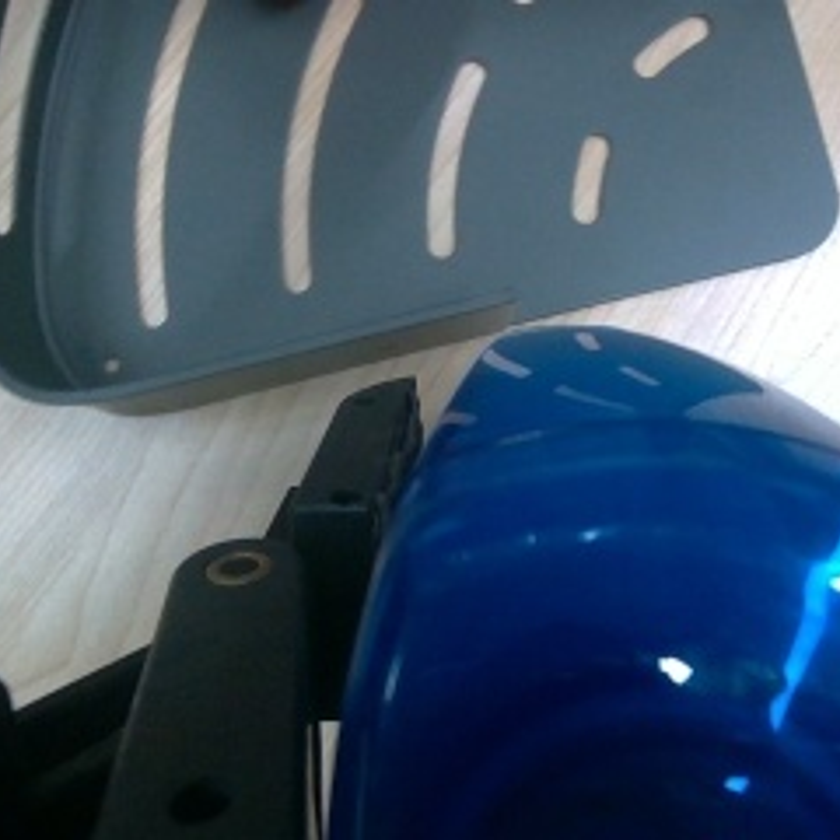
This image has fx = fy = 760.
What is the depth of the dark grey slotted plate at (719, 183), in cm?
21.0
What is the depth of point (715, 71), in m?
0.213
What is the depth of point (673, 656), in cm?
6.1
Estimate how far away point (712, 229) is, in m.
0.211
